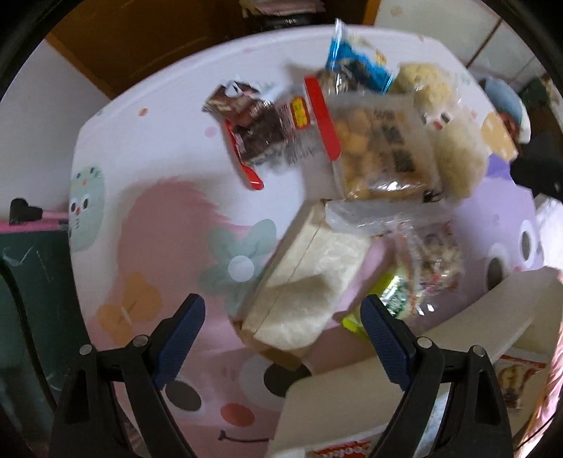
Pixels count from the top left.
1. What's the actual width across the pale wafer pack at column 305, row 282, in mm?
Around 59 mm.
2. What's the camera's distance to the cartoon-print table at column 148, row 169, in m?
Around 0.182 m.
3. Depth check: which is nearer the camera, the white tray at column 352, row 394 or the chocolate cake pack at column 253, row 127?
The white tray.
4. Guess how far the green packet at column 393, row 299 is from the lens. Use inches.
Around 5.6 in.
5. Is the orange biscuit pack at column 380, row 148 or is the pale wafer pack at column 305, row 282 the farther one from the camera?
The pale wafer pack.
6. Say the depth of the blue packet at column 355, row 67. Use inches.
Around 4.9 in.
